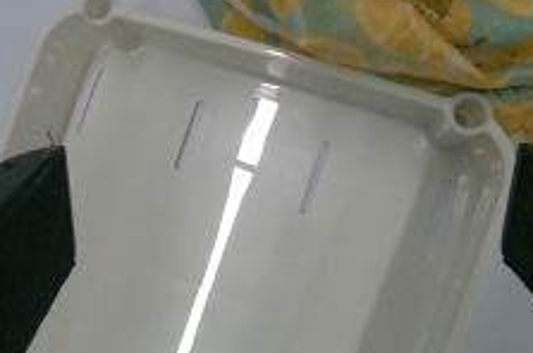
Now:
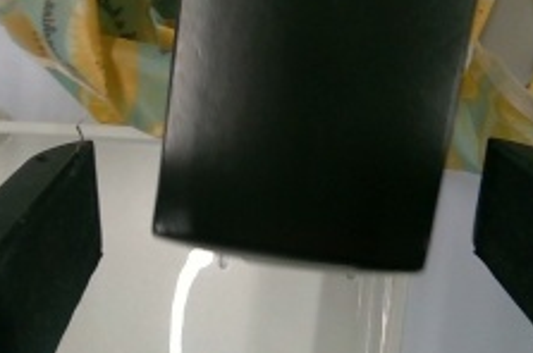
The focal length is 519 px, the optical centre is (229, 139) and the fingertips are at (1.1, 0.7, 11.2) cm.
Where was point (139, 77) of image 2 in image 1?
out of view
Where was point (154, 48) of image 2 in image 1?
out of view
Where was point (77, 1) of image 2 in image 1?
out of view
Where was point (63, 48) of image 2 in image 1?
out of view
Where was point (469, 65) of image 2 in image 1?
out of view
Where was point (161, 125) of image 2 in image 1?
[308, 35]
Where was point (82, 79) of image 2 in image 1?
out of view
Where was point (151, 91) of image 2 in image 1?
[310, 1]
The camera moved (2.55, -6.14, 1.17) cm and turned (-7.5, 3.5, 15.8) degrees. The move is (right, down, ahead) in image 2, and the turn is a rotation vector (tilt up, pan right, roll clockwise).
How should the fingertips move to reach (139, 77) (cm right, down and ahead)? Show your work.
In image 1: out of view, so can't triangulate
Depth by eye ≈ 16.4 cm
Right of the camera = (x - centre x) * depth / focal length = (139 - 229) * 16.4 / 519 = -2.8 cm
Down from the camera = (y - centre y) * depth / focal length = (77 - 139) * 16.4 / 519 = -2.0 cm
Offset = (right, down, depth) - fingertips = (-2.8, -2.0, 16.4) - (1.1, 0.7, 11.2) = (-3.9, -2.7, 5.2) cm
Between the fingers? no
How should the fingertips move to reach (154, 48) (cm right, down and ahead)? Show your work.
In image 1: out of view, so can't triangulate
Depth by eye ≈ 16.6 cm
Right of the camera = (x - centre x) * depth / focal length = (154 - 229) * 16.6 / 519 = -2.4 cm
Down from the camera = (y - centre y) * depth / focal length = (48 - 139) * 16.6 / 519 = -2.9 cm
Offset = (right, down, depth) - fingertips = (-2.4, -2.9, 16.6) - (1.1, 0.7, 11.2) = (-3.5, -3.6, 5.4) cm
Between the fingers? no
